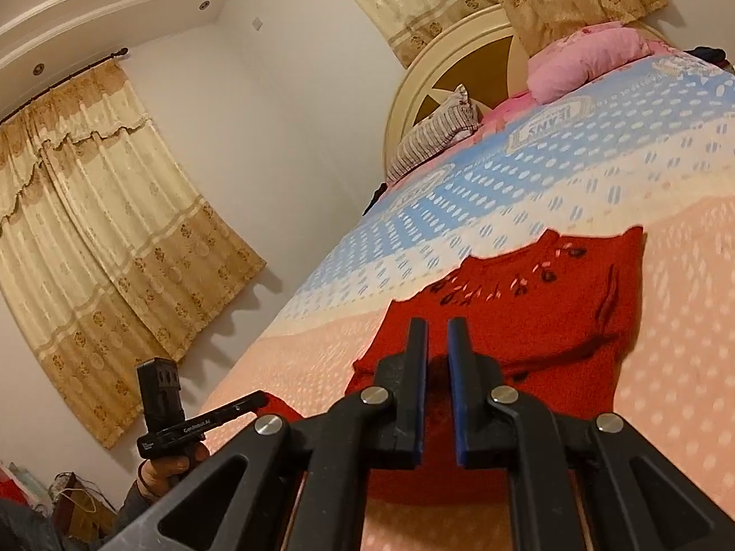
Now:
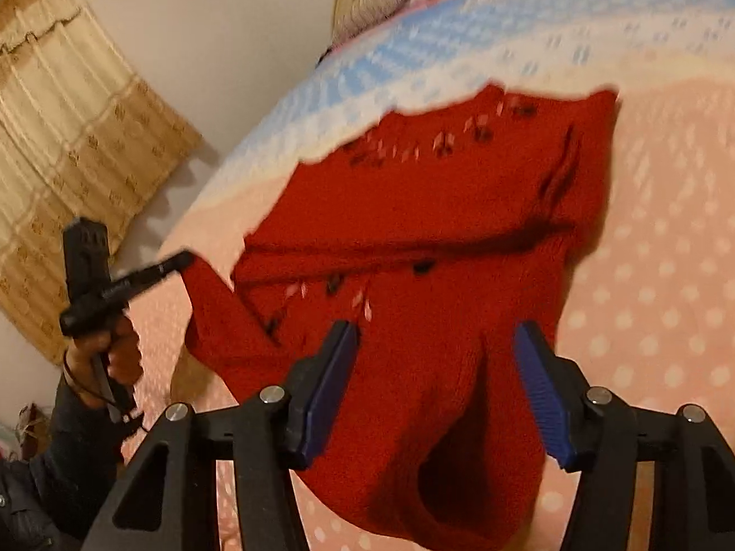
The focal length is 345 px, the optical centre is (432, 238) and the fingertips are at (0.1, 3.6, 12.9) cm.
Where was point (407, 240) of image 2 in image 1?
[499, 360]
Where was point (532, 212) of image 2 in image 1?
[591, 331]
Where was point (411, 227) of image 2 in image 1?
[501, 350]
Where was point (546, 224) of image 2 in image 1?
[601, 337]
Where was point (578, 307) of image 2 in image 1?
[623, 396]
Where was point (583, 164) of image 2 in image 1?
[622, 290]
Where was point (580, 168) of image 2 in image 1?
[621, 294]
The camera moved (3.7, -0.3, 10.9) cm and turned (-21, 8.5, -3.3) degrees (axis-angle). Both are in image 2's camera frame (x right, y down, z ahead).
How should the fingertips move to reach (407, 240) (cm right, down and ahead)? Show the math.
In image 1: (499, 360)
Lens distortion: too large to triangulate
Estimated depth: about 24.2 cm
Right of the camera = (x - centre x) * depth / focal length = (407 - 432) * 24.2 / 345 = -1.8 cm
Down from the camera = (y - centre y) * depth / focal length = (240 - 238) * 24.2 / 345 = 0.1 cm
From the fingertips = (right, down, depth) - fingertips = (-1.8, 0.1, 24.2) - (0.1, 3.6, 12.9) = (-1.9, -3.5, 11.3) cm
Would the fingertips close on that exact spot? no
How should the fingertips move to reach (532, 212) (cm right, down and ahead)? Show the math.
In image 1: (591, 331)
Lens distortion: too large to triangulate
Estimated depth: about 18.6 cm
Right of the camera: about 5.6 cm
Down from the camera: about -1.5 cm
From the fingertips = (right, down, depth) - fingertips = (5.6, -1.5, 18.6) - (0.1, 3.6, 12.9) = (5.5, -5.1, 5.7) cm
Would the fingertips close on that exact spot? no
